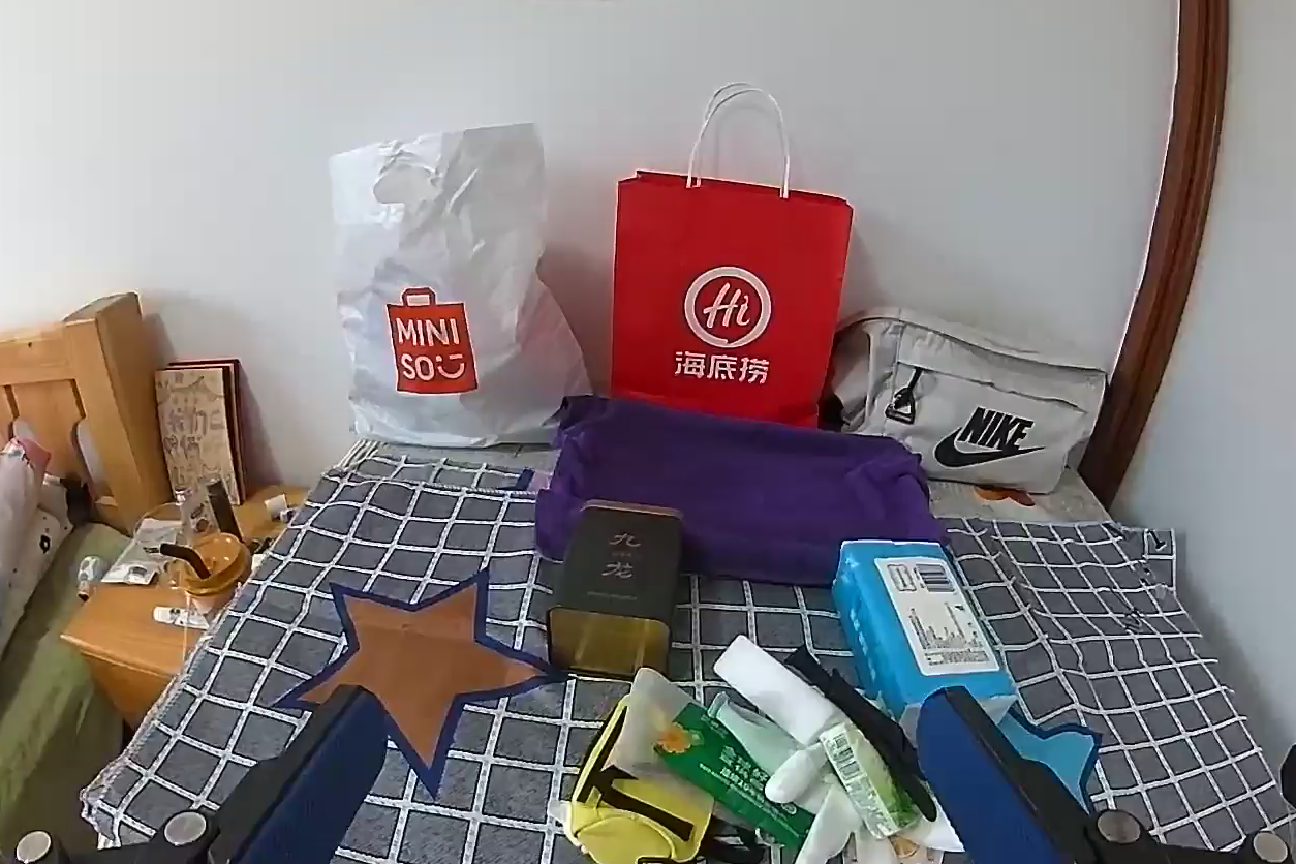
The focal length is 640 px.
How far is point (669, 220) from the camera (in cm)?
56.2
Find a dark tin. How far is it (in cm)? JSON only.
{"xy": [615, 584], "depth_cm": 41.0}
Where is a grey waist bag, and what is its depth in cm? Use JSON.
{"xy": [975, 403], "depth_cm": 63.1}
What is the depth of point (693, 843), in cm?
30.4
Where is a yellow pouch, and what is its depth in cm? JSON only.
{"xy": [628, 811], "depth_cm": 30.5}
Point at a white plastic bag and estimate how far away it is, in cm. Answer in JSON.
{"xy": [448, 289], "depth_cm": 51.4}
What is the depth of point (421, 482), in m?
0.582
